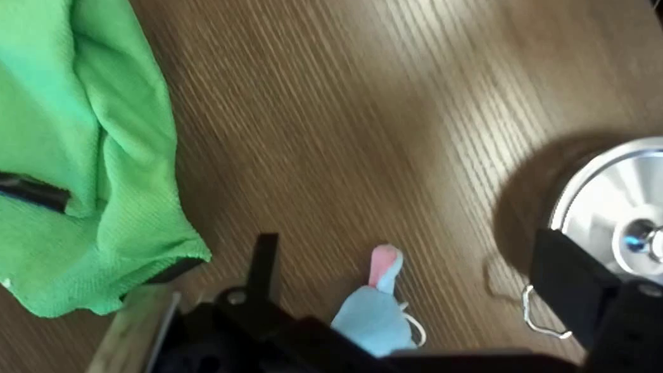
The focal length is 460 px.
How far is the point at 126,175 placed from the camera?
22.1 cm

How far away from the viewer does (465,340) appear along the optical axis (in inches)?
10.40

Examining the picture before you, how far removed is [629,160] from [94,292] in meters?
0.283

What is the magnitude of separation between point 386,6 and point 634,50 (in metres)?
0.132

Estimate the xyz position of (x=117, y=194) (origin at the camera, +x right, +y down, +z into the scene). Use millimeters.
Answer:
(-99, 4, 215)

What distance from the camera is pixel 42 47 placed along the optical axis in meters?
0.215

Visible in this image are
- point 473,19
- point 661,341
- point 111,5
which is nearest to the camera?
point 661,341

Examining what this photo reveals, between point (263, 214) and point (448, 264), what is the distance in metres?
0.107

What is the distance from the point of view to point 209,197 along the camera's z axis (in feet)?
0.840

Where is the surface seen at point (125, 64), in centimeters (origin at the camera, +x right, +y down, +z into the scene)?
(-10.4, -6.1, 23.6)

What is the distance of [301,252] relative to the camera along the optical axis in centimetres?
25.9

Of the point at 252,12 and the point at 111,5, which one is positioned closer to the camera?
the point at 111,5

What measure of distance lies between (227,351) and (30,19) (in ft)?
0.624

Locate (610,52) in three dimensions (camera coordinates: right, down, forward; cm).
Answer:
(14.6, -7.0, 24.6)

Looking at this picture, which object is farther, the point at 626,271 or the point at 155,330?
the point at 626,271

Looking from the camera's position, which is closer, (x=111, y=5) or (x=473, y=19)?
(x=111, y=5)

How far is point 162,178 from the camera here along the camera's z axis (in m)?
0.225

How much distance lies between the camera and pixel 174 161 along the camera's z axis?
9.37 inches

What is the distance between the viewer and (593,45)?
0.805 feet

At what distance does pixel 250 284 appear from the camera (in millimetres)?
123

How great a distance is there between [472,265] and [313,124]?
0.118m

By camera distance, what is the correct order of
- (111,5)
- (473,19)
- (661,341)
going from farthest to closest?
(473,19) > (111,5) > (661,341)

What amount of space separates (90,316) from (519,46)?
0.914 ft
